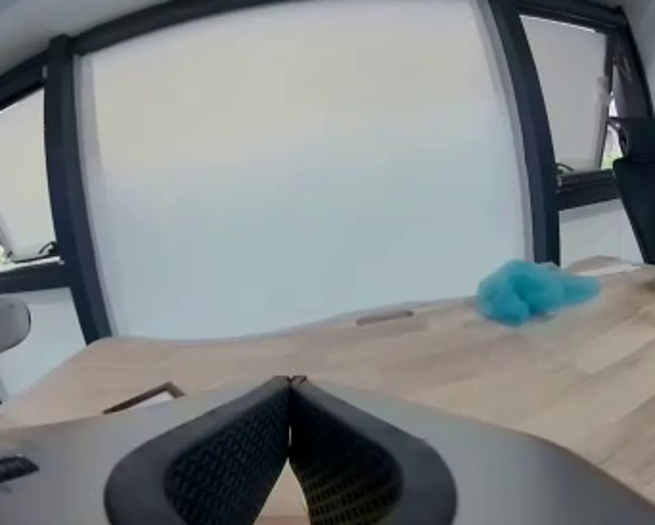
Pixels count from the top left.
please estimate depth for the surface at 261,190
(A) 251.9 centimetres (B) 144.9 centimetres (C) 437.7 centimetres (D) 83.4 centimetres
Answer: D
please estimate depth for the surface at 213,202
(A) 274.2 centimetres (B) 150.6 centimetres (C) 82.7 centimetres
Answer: C
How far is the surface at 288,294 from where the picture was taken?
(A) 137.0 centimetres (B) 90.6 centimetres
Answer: B
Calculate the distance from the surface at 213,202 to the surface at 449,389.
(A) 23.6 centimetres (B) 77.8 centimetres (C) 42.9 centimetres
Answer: B
